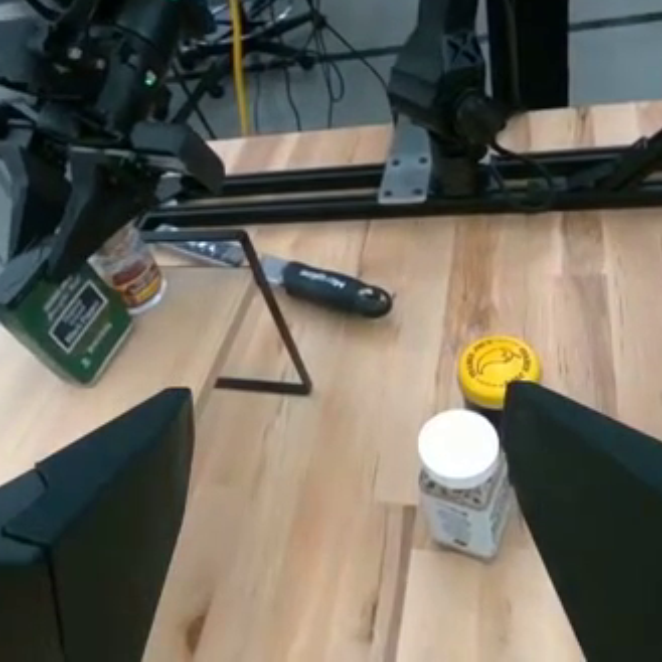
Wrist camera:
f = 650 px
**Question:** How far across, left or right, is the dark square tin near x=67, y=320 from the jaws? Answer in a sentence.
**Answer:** The side-to-side move that centers the gripper on the dark square tin near x=67, y=320 is 15.4 cm left.

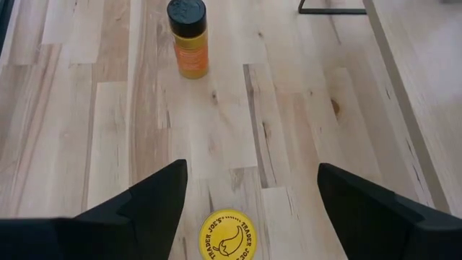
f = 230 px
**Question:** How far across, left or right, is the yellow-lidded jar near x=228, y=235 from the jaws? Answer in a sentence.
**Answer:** The side-to-side move that centers the gripper on the yellow-lidded jar near x=228, y=235 is 1.4 cm left.

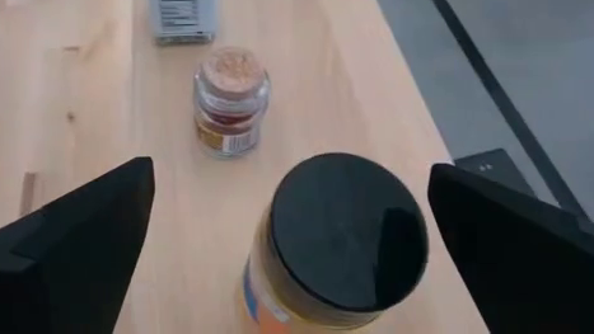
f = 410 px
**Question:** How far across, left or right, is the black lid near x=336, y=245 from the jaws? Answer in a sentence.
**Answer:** The side-to-side move that centers the gripper on the black lid near x=336, y=245 is 1.1 cm right.

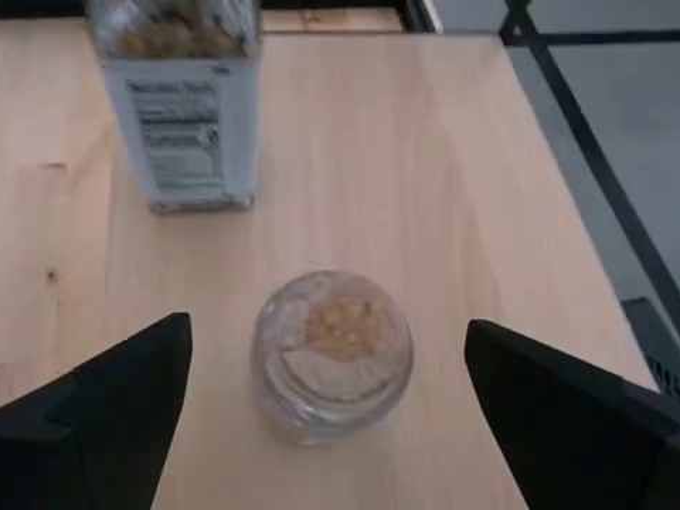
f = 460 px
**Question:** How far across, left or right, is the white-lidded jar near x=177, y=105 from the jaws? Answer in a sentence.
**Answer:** The side-to-side move that centers the gripper on the white-lidded jar near x=177, y=105 is 4.1 cm left.

